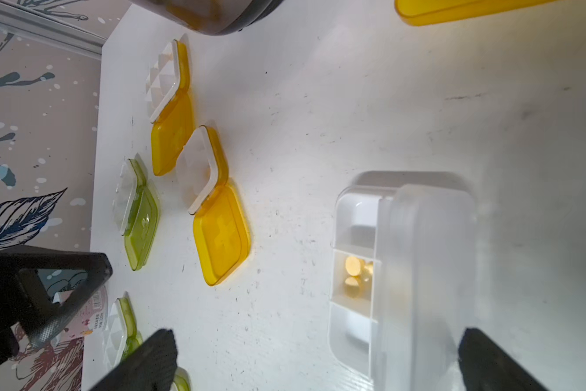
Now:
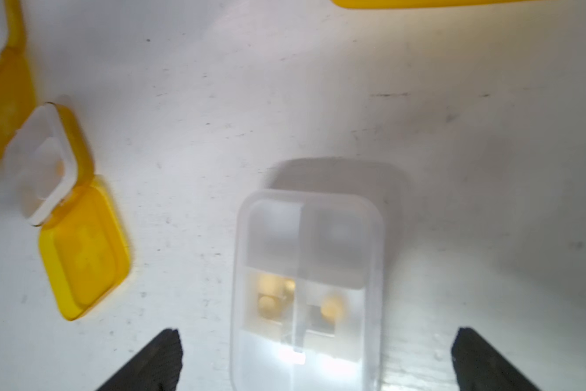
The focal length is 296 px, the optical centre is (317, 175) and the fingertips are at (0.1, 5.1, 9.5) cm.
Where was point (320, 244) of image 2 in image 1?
[395, 231]
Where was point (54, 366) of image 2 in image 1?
[199, 320]
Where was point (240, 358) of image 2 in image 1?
[328, 329]
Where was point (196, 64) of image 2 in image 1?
[300, 87]
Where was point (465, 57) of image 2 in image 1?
[539, 53]
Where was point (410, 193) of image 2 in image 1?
[485, 190]
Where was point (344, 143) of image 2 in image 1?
[420, 144]
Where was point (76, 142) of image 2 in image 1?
[218, 153]
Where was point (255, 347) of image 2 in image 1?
[340, 320]
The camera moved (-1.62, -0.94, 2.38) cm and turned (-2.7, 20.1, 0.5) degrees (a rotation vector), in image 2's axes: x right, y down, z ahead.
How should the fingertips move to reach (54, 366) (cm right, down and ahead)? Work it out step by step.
Same point in image 1: (199, 320)
Lens distortion: small
With the camera's turn undone = (199, 320) rotated by (2.7, -20.1, -0.5) degrees = (59, 337)
Shift in y = 337 - 366 = -29 px
Pixels from centre = 337 - 175 = 162 px
Depth = (focal length · move down - pixels from centre · move ahead) / shift = (296 · (-0.94) - 162 · 2.38) / (-29) = (-278.24 - 385.56) / (-29) = -663.8 / (-29) = 22.9 cm
Right of the camera ≈ -20.4 cm
Down from the camera ≈ 13.8 cm
Offset = (right, down, depth) - fingertips = (-20.4, 13.8, 22.9) - (0.1, 5.1, 9.5) = (-20.5, 8.7, 13.4) cm
Would closing now pinch that exact spot? no
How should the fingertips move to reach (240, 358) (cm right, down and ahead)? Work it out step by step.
Same point in image 1: (328, 329)
Lens distortion: small
With the camera's turn undone = (328, 329) rotated by (2.7, -20.1, -0.5) degrees = (223, 319)
Shift in y = 319 - 358 = -39 px
Pixels from centre = 319 - 175 = 144 px
Depth = (focal length · move down - pixels from centre · move ahead) / shift = (296 · (-0.94) - 144 · 2.38) / (-39) = (-278.24 - 342.72) / (-39) = -620.96 / (-39) = 15.9 cm
Right of the camera ≈ -4.1 cm
Down from the camera ≈ 9.2 cm
Offset = (right, down, depth) - fingertips = (-4.1, 9.2, 15.9) - (0.1, 5.1, 9.5) = (-4.2, 4.1, 6.4) cm
Would closing now pinch that exact spot? no
